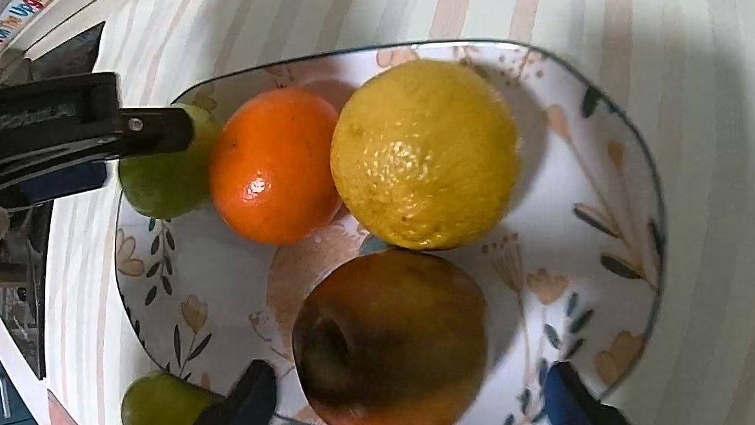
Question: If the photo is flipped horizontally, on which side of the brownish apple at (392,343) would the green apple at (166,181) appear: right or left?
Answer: right

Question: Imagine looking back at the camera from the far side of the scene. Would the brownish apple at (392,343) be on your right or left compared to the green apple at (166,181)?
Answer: left

